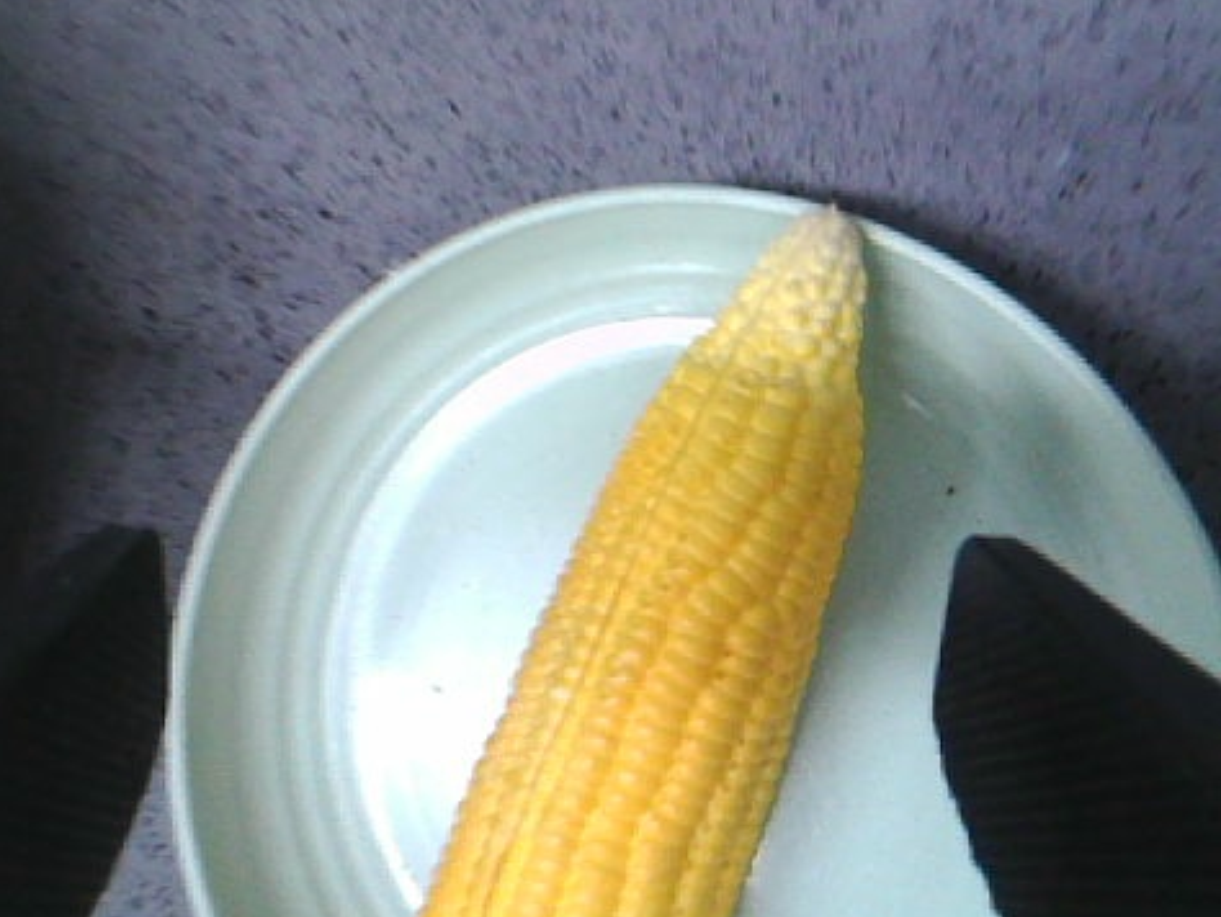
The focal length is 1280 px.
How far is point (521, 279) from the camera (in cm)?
25.9
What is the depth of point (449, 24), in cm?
29.7
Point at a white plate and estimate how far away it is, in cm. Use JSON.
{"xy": [400, 503], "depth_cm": 27.0}
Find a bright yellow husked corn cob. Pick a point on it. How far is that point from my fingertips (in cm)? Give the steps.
Where the fingertips would meet: at (566, 627), depth ≈ 12.0 cm
Bright yellow husked corn cob: at (611, 812), depth ≈ 21.1 cm
Ahead = object depth − fingertip depth = 21.1 − 12.0 = 9.1 cm
Right of the fingertips ≈ 0.7 cm
Down from the fingertips ≈ 5.3 cm
Straight-line distance = √(ahead² + right² + down²) = √(9.1² + 0.7² + 5.3²) = 10.6 cm
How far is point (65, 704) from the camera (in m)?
0.10
